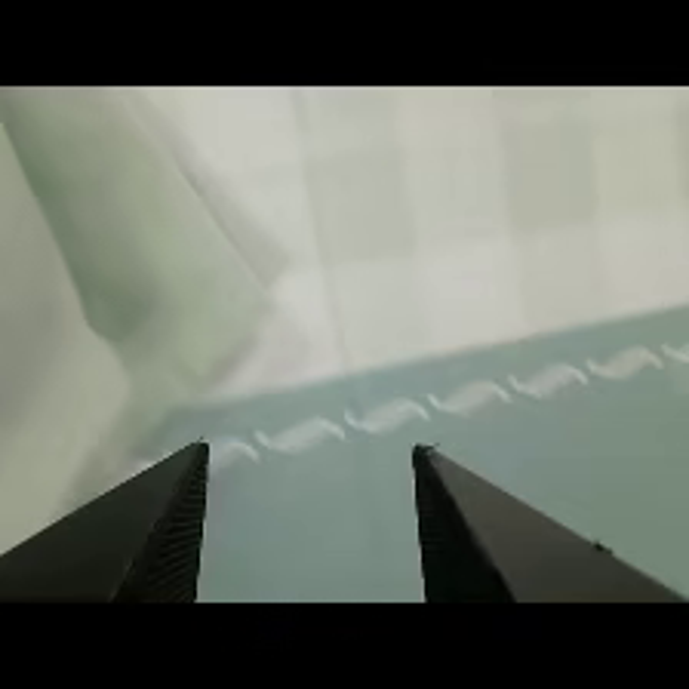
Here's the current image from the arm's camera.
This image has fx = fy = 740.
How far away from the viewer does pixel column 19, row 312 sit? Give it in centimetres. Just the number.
25.6
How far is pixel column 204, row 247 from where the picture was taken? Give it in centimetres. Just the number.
26.4
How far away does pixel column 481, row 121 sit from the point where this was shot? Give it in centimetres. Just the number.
28.0
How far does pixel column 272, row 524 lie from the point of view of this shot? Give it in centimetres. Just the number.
28.0
